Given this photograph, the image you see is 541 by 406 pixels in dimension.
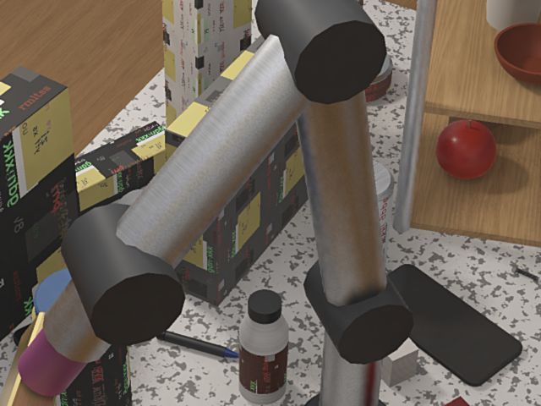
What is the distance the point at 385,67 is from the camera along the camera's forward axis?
64.55 inches

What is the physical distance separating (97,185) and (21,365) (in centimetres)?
47.7

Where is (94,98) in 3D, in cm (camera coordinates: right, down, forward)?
(-33.1, -19.6, 268.8)

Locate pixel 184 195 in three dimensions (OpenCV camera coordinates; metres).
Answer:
(-0.056, -0.005, 0.937)

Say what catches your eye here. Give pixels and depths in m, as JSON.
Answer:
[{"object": "phone", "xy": [453, 329], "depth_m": 1.376}]

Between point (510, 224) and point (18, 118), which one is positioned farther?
point (510, 224)

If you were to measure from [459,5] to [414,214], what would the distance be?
0.226 m

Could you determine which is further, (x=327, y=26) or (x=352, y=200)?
(x=352, y=200)

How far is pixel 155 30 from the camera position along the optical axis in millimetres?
2856

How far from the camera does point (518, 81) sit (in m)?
1.416

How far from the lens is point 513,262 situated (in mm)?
1458

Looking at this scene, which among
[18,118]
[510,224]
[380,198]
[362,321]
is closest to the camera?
[362,321]

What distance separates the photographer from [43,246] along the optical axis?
4.462 ft

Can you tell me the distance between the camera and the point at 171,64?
153.7 centimetres

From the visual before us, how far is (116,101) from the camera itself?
2.682 m

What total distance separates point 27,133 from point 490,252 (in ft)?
1.636

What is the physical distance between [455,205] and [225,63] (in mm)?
285

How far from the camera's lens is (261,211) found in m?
1.414
